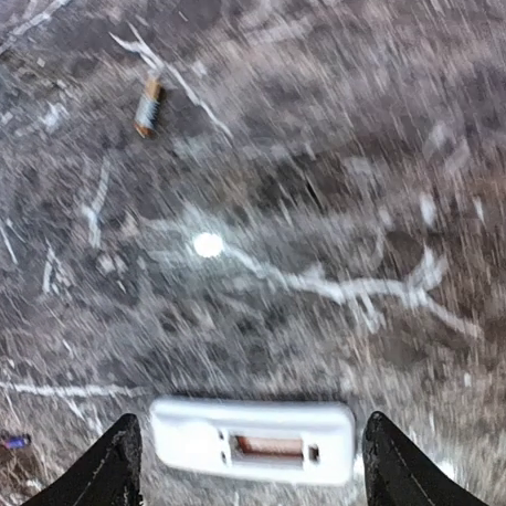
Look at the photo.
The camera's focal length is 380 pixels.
Which way is the battery at <148, 105> from the fingertips, left or right, and how far? No need to be exact.
8 cm left

how far is the battery at <148, 105> in front of gripper along the direction its pointing
No need to be exact.
22 cm

how far is the battery at <148, 105> off the gripper line vertically in the hand cam
No need to be exact.
7 cm up

